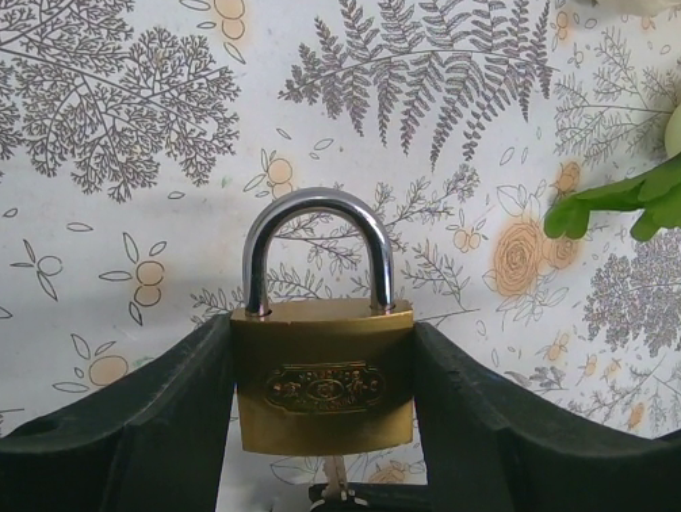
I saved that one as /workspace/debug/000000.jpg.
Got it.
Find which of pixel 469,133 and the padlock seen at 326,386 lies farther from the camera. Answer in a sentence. The more distant is pixel 469,133.
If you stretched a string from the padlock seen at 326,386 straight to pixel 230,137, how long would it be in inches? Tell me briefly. Around 3.9 inches, point to point.
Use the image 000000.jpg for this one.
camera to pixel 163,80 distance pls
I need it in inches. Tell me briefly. Roughly 6.8 inches from the viewpoint.
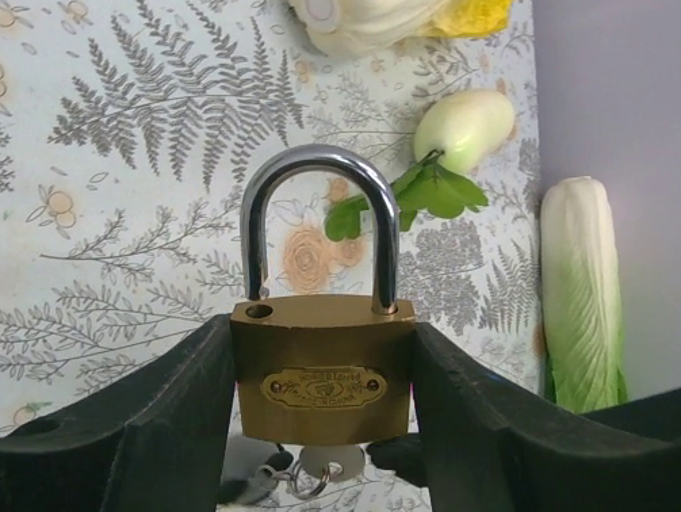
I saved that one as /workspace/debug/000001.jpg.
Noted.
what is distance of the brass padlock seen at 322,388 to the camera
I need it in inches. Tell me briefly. 5.3 inches, roughly.
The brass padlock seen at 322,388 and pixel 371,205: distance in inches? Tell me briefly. Best guess: 1.9 inches.
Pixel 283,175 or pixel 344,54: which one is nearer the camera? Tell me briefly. Should be pixel 283,175.
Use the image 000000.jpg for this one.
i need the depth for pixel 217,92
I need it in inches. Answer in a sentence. It's about 7.2 inches away.
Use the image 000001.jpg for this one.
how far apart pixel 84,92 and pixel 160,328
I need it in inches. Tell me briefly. roughly 4.6 inches
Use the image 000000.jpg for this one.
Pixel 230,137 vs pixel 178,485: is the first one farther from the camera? yes
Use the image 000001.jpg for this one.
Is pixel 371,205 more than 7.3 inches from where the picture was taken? no
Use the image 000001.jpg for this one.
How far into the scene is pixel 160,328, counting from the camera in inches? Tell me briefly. Depth: 10.5 inches.
